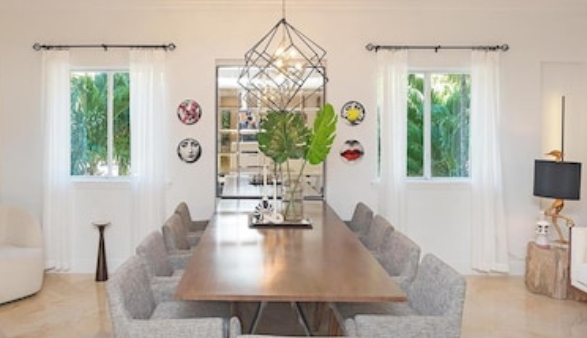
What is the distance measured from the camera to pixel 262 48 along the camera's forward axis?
16.4ft

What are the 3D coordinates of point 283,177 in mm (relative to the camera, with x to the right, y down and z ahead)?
(-102, 86, 4916)

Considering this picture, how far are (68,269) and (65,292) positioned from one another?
617 mm

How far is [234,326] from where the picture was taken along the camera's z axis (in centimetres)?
230

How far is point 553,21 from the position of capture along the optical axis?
5.08 meters

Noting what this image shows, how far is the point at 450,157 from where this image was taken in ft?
17.2

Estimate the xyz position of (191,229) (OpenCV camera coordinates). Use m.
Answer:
(-0.90, 0.54, 4.45)

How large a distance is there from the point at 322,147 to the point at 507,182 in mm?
2402

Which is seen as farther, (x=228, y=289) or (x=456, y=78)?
(x=456, y=78)

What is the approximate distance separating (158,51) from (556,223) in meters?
4.21

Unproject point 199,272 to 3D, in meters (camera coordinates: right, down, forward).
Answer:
(-0.47, 0.52, 2.51)

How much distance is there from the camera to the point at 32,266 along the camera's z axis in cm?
426

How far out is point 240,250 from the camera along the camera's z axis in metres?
2.97

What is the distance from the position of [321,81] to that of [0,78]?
124 inches

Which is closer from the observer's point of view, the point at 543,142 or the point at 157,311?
the point at 157,311

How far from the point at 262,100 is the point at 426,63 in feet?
5.47

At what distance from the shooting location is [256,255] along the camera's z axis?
9.40 ft

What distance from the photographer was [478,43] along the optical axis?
506 centimetres

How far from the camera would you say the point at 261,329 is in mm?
3550

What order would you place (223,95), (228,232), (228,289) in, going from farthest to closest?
(223,95) > (228,232) > (228,289)

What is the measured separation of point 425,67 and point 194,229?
2.74 m

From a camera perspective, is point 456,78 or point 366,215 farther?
point 456,78

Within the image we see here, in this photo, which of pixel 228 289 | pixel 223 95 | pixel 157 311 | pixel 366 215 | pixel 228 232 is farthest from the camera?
pixel 223 95
